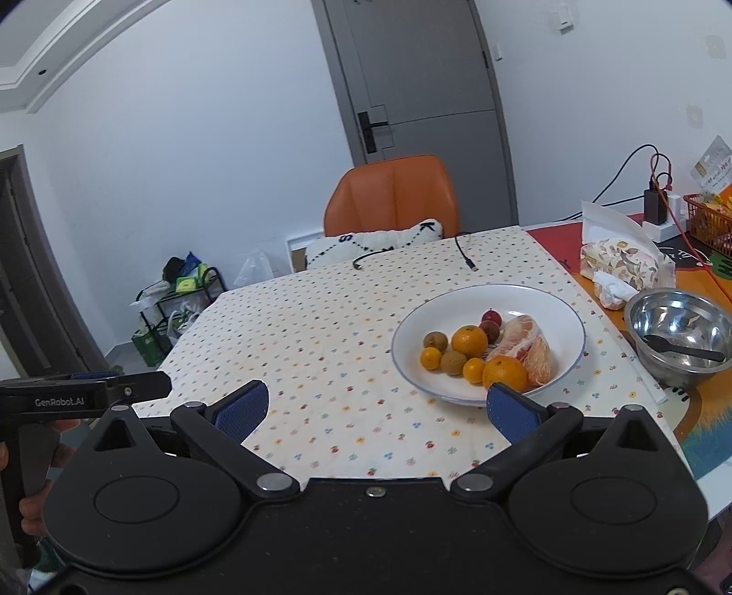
The surface at (534, 283) and the surface at (311, 456) are 384 millimeters apart.
The distance from the camera to the flowered tablecloth at pixel (320, 329) comes out to 502 millimeters.
The depth of the surface at (444, 130) is 1658 millimeters.
The distance between the lens and the surface at (534, 283) is 470 millimeters.
The surface at (326, 178) lies at roughly 1787 millimeters from the camera.
Comparing the surface at (313, 351) and the surface at (493, 201), the smaller distance from the camera belongs to the surface at (313, 351).
